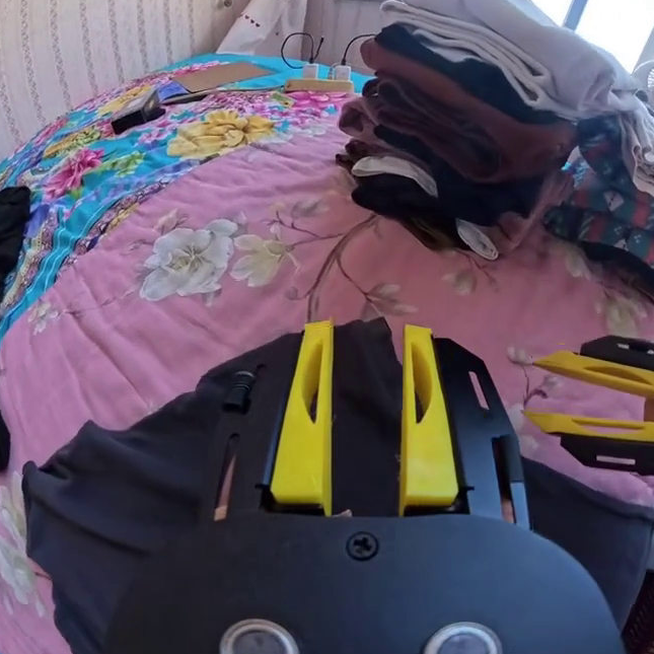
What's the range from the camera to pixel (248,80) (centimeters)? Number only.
63
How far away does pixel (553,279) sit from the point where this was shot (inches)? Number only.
12
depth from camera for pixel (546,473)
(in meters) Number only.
0.17
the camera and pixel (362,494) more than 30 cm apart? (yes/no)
No
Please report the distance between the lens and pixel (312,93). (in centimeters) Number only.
58
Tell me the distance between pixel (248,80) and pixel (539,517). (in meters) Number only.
1.07
